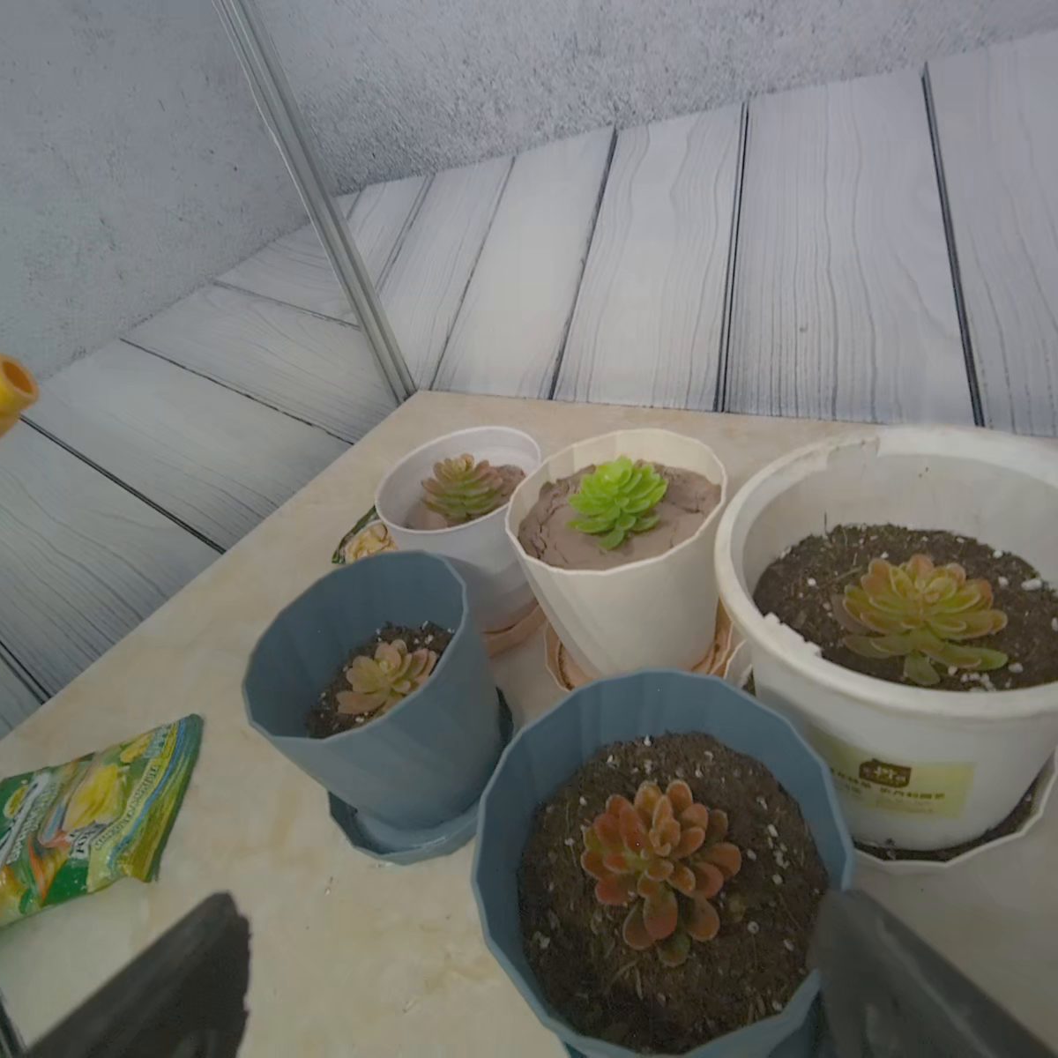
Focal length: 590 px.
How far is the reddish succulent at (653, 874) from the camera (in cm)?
22.4
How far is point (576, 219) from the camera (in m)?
0.626
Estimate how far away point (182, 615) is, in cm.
63.7
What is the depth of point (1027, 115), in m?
0.390
